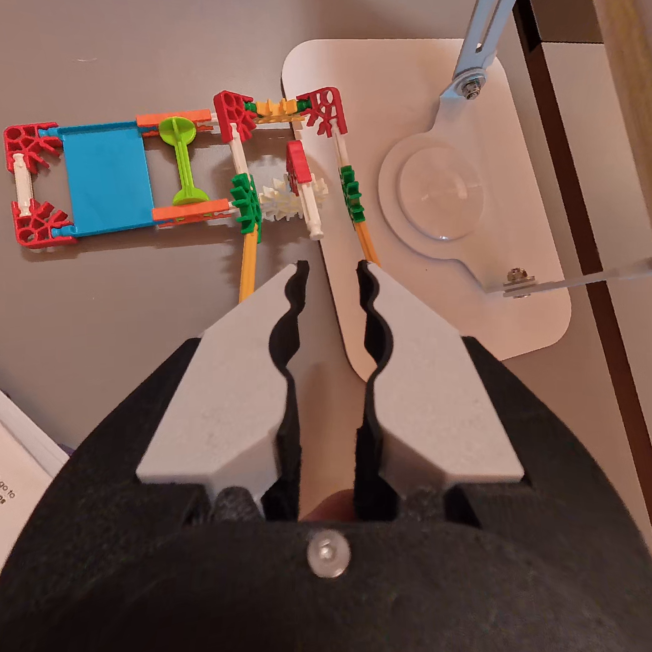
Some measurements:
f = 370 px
Query: Am I right that the spot at (x=8, y=383) is closer to the camera than the spot at (x=576, y=426), or not?
Result: Yes
Query: Need depth of the spot at (x=608, y=153) from the camera.
Result: In this image, the depth of the spot at (x=608, y=153) is roughly 27.8 cm.
Query: From this vantage point, how far off is the spot at (x=628, y=481)?
Result: The camera is separated from the spot at (x=628, y=481) by 25.8 cm.
